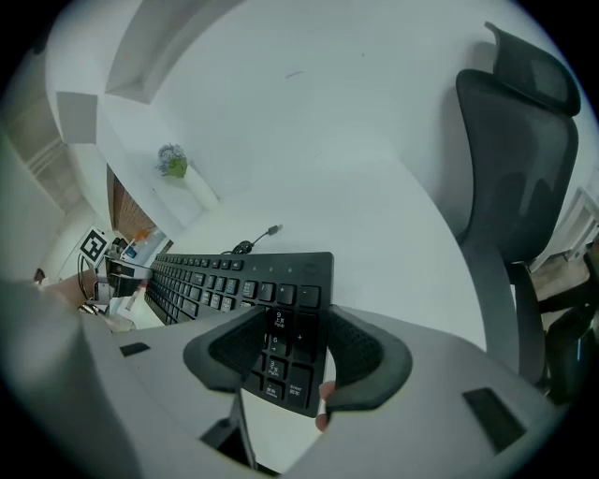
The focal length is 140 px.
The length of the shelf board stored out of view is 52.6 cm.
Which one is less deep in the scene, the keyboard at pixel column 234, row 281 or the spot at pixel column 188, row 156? the keyboard at pixel column 234, row 281
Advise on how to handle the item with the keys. Grip it gently by its edges, avoid pressing the keys, and keep its cable from snagging.
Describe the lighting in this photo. The scene is brightly and fairly evenly lit.
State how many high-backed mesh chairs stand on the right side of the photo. One chair
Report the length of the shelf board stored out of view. 52.6 cm
